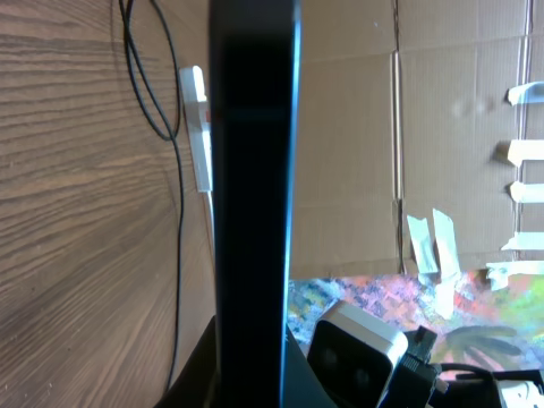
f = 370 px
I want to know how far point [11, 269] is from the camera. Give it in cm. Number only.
20.9
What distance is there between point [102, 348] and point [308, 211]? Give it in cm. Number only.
78.3
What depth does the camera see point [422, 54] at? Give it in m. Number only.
0.917
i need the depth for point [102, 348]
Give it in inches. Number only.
11.7
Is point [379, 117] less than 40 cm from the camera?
Nope
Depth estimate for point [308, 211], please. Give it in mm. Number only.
1036
